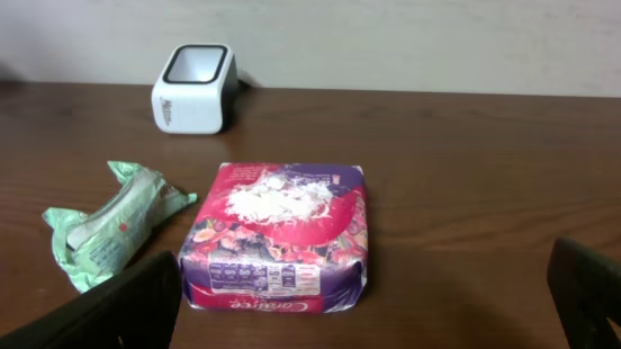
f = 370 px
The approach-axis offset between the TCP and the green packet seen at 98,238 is 6 inches.
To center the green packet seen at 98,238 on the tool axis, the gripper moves 8 inches left and 4 inches down.
